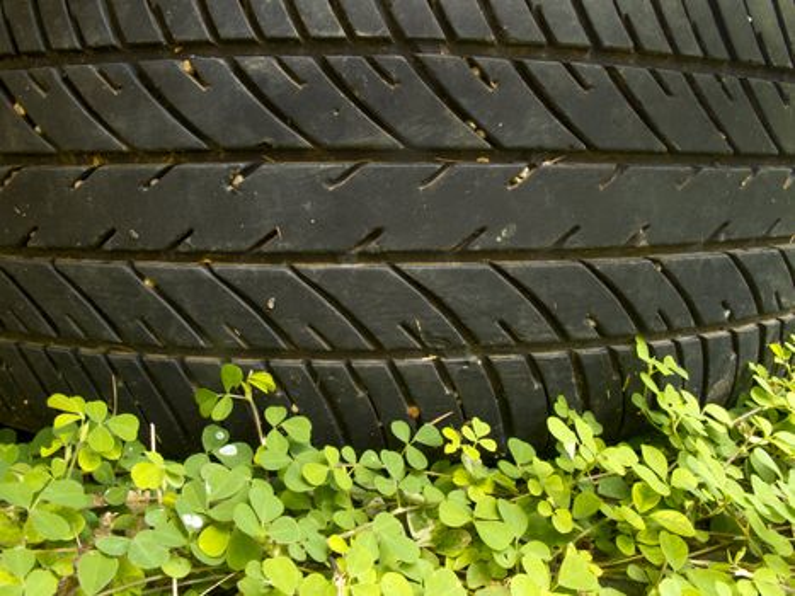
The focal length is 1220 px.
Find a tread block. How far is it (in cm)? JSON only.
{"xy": [220, 99], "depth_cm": 40.3}
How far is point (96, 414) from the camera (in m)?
0.41
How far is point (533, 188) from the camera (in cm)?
41.2
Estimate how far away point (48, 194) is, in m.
0.43
